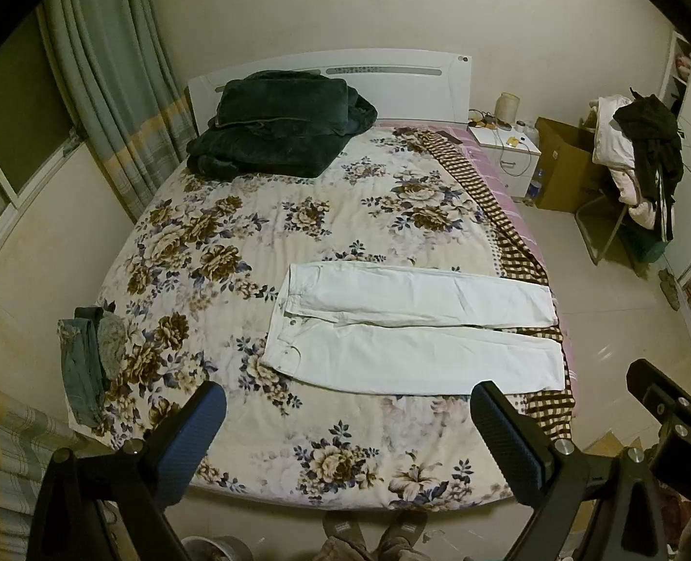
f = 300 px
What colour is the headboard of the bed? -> The headboard is white.
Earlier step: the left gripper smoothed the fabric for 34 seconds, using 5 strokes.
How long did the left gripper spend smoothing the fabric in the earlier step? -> It spent 34 seconds smoothing the fabric.
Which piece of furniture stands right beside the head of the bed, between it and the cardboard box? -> a white nightstand
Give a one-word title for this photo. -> Bedroom
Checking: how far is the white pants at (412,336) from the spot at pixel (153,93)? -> 1.799 m
